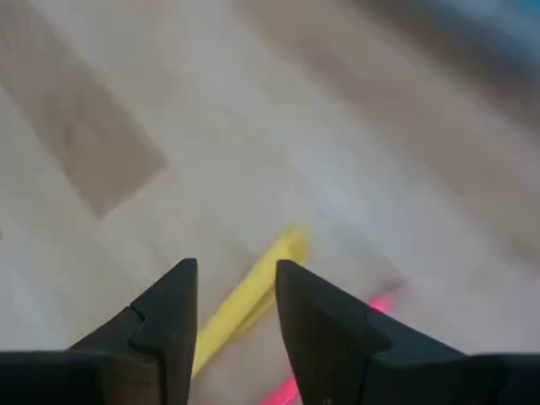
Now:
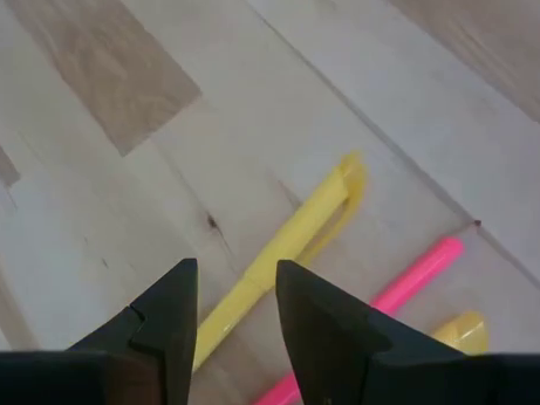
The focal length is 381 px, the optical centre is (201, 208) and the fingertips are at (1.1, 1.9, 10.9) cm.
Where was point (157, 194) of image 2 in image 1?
[127, 257]
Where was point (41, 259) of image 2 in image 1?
[19, 315]
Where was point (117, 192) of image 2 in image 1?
[91, 254]
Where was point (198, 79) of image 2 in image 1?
[167, 150]
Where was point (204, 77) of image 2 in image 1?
[172, 149]
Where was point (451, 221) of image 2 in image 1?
[386, 278]
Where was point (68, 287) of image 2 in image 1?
[43, 341]
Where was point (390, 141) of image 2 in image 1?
[333, 211]
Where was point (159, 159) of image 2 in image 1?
[130, 224]
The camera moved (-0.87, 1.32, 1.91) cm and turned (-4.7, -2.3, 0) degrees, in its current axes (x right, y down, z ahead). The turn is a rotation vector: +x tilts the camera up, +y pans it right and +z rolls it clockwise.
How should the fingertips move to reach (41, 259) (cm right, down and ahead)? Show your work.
Match in image 1: (19, 315)
Lens distortion: small
With the camera's turn undone = (19, 315) rotated by (4.7, 2.3, 0) degrees = (41, 280)
Disparity in y = 280 - 259 = 21 px
Pixels from centre = 280 - 208 = 72 px
Depth = (focal length * move down - pixels from centre * move ahead) / disparity = (381 * 1.32 - 72 * 1.91) / 21 = (502.92 - 137.52) / 21 = 365.4 / 21 = 17.4 cm
Right of the camera = (x - centre x) * depth / focal length = (41 - 201) * 17.4 / 381 = -7.3 cm
Down from the camera = (y - centre y) * depth / focal length = (259 - 208) * 17.4 / 381 = 2.3 cm
From the fingertips = (right, down, depth) - fingertips = (-7.3, 2.3, 17.4) - (1.1, 1.9, 10.9) = (-8.4, 0.4, 6.5) cm
Is that point where the fingertips would close? no
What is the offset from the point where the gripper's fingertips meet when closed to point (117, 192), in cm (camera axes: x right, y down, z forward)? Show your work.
Match in image 1: (91, 254)
Lens distortion: small
With the camera's turn undone = (91, 254) rotated by (4.7, 2.3, 0) degrees = (108, 222)
Disparity in y = 222 - 192 = 30 px
Pixels from centre = 222 - 208 = 14 px
Depth = (focal length * move down - pixels from centre * move ahead) / disparity = (381 * 1.32 - 14 * 1.91) / 30 = (502.92 - 26.74) / 30 = 476.18 / 30 = 15.9 cm
Right of the camera = (x - centre x) * depth / focal length = (117 - 201) * 15.9 / 381 = -3.5 cm
Down from the camera = (y - centre y) * depth / focal length = (192 - 208) * 15.9 / 381 = -0.7 cm
From the fingertips = (right, down, depth) - fingertips = (-3.5, -0.7, 15.9) - (1.1, 1.9, 10.9) = (-4.6, -2.6, 5.0) cm
Is that point where the fingertips would close? no
